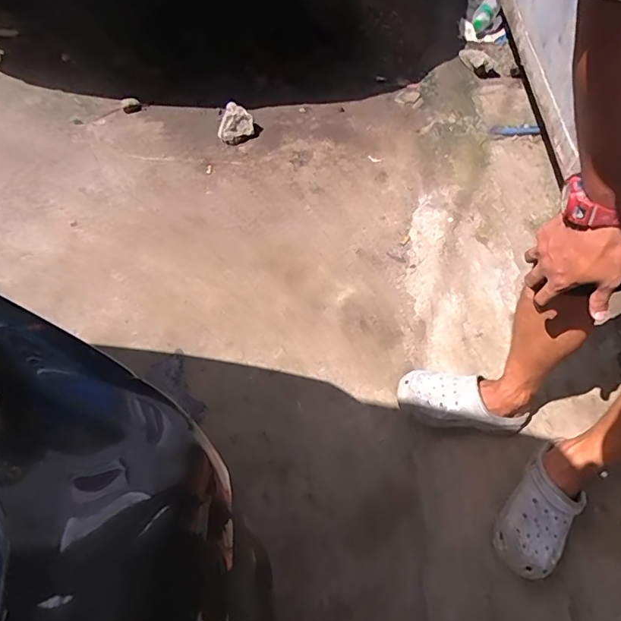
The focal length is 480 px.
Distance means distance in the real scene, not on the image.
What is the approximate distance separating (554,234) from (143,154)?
1316 millimetres

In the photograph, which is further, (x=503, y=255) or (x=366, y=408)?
(x=503, y=255)

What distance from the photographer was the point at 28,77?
1.671 meters

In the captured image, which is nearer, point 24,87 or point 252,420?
point 252,420

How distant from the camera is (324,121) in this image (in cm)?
158.0

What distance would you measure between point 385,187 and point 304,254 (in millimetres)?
349

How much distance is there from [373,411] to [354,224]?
54.9 centimetres

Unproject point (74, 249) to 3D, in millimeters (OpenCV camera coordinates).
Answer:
(-601, -161, 1273)

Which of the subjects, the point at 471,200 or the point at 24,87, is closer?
the point at 471,200

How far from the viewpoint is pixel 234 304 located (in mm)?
1186

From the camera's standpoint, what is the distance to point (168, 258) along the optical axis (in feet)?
4.121

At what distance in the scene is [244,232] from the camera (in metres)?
1.323

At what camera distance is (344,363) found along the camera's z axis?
3.552 ft

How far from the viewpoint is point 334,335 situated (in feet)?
3.688

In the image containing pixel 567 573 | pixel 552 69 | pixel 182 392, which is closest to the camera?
pixel 567 573

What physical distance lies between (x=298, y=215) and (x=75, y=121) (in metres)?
0.828

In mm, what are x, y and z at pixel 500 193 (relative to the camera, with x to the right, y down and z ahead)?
(567, -352, 1360)

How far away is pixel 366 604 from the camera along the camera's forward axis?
0.828m

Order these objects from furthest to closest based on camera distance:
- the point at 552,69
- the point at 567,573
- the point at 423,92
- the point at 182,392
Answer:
the point at 423,92
the point at 552,69
the point at 182,392
the point at 567,573

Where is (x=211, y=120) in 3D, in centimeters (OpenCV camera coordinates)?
(-32.8, -64.2, 160.7)

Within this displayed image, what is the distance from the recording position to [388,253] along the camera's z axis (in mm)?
1260

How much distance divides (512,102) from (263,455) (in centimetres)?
145.5

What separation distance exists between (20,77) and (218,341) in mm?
1282
